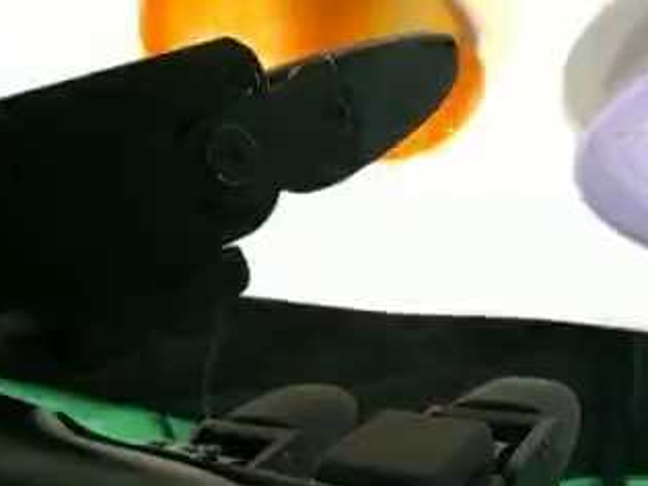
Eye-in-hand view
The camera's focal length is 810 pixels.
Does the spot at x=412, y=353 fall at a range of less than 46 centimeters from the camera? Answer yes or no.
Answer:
no
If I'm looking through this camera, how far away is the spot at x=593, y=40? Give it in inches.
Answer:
approx. 9.6 inches
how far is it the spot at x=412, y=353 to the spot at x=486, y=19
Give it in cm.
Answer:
approx. 60.6 centimeters
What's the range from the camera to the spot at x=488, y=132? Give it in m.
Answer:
approx. 0.306 meters
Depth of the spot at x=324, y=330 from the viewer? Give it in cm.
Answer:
approx. 83.2 centimeters
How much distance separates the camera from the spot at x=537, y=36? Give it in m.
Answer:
approx. 0.248 meters
